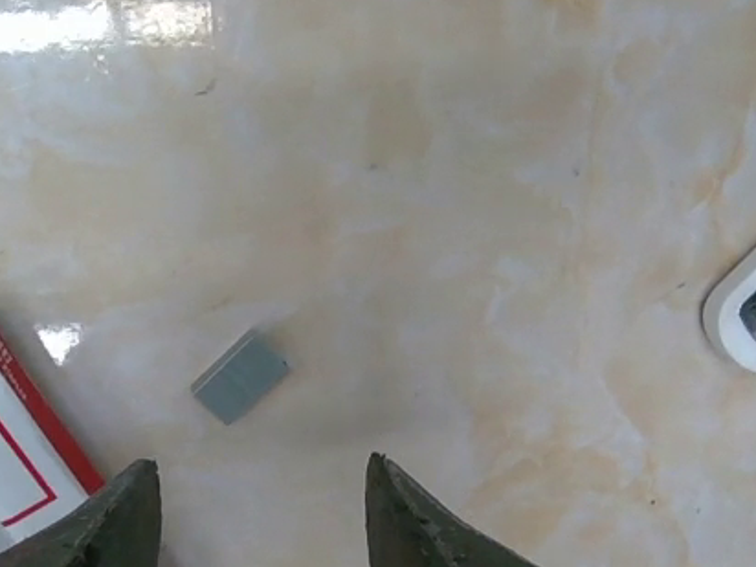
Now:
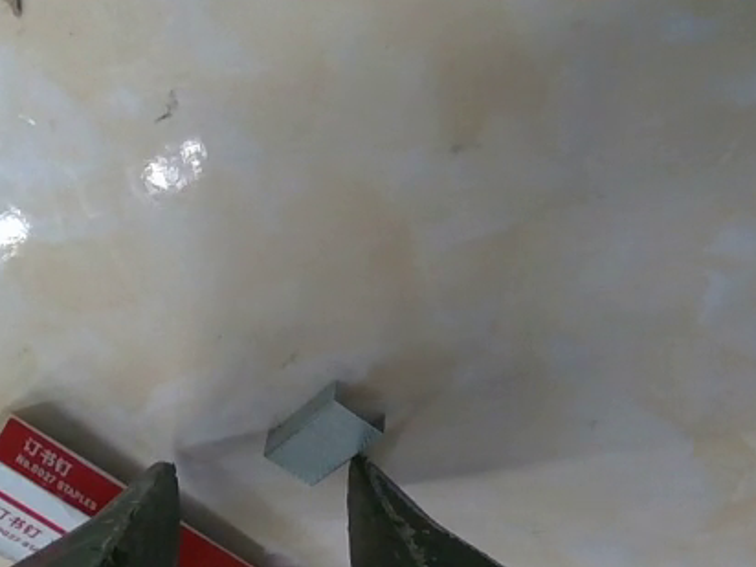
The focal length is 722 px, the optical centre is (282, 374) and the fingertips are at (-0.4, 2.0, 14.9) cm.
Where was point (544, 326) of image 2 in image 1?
[400, 307]
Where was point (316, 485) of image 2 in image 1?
[230, 425]
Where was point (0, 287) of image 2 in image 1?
[10, 189]
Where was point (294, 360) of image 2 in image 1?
[225, 304]
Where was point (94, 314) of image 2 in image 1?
[80, 231]
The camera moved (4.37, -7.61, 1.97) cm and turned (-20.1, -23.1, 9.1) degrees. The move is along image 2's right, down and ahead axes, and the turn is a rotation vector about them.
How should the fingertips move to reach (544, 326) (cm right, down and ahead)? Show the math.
In image 1: (400, 307)
Lens distortion: small
Without the rotation = (400, 307) rotated by (20.1, 23.1, -9.1) degrees = (738, -63)
Parallax in y = -63 - 326 = -389 px
Pixels from centre = -63 - 374 = -437 px
Depth = (focal length · move down - pixels from centre · move ahead) / parallax = (722 · (-7.61) - (-437) · 1.97) / (-389) = (-5494.42 - (-860.89)) / (-389) = -4633.53 / (-389) = 11.9 cm
Right of the camera = (x - centre x) · depth / focal length = (544 - 282) · 11.9 / 722 = 4.3 cm
Down from the camera = (y - centre y) · depth / focal length = (326 - 374) · 11.9 / 722 = -0.8 cm
From the fingertips = (right, down, depth) - fingertips = (4.3, -0.8, 11.9) - (-0.4, 2.0, 14.9) = (4.7, -2.8, -3.0) cm
Between the fingers? no
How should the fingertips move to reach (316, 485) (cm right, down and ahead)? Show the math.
In image 1: (230, 425)
Lens distortion: small
Without the rotation = (230, 425) rotated by (20.1, 23.1, -9.1) degrees = (524, 142)
Parallax in y = 142 - 485 = -343 px
Pixels from centre = 142 - 374 = -232 px
Depth = (focal length · move down - pixels from centre · move ahead) / parallax = (722 · (-7.61) - (-232) · 1.97) / (-343) = (-5494.42 - (-457.04)) / (-343) = -5037.38 / (-343) = 14.7 cm
Right of the camera = (x - centre x) · depth / focal length = (316 - 282) · 14.7 / 722 = 0.7 cm
Down from the camera = (y - centre y) · depth / focal length = (485 - 374) · 14.7 / 722 = 2.3 cm
From the fingertips = (right, down, depth) - fingertips = (0.7, 2.3, 14.7) - (-0.4, 2.0, 14.9) = (1.1, 0.3, -0.2) cm
Between the fingers? yes
